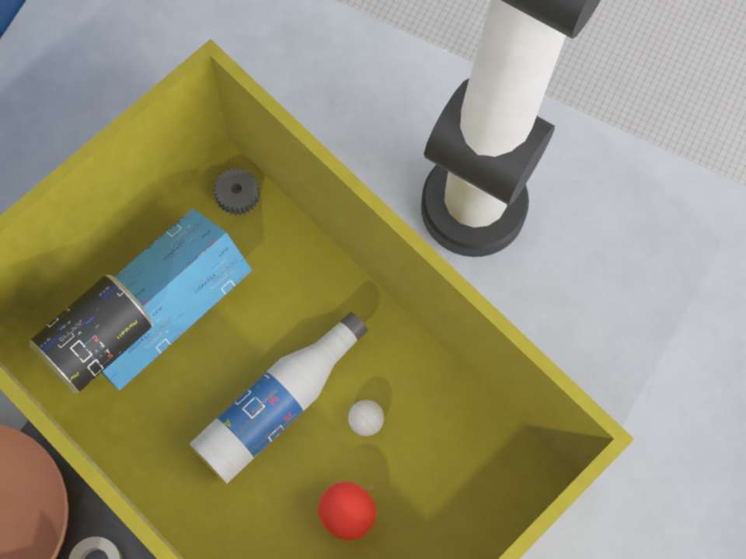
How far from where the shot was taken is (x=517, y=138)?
51.23 inches

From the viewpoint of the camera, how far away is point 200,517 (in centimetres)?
143.4

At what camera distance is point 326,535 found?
1.43 m

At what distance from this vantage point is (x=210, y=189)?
155.4cm

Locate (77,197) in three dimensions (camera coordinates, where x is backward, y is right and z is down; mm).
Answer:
(-1378, -313, -87)

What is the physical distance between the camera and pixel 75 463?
1.23m

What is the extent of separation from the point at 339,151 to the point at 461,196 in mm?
201

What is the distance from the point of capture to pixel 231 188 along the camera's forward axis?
1.54 meters

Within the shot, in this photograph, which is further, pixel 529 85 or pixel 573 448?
pixel 573 448

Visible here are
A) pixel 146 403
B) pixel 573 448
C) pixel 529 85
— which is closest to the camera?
pixel 529 85

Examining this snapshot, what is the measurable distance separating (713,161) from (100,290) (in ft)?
5.09

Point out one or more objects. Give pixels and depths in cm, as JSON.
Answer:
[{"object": "gear", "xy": [233, 184], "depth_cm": 153.7}, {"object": "can", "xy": [92, 333], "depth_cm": 132.4}]

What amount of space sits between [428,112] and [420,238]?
33.0cm

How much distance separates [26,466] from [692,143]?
1586 millimetres

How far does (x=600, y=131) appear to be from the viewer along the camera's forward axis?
1589 millimetres

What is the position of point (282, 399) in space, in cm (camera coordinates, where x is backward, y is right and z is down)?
(-141.7, -9.8, 13.1)

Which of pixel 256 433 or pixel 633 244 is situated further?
pixel 633 244

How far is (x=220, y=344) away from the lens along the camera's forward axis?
1.50 metres
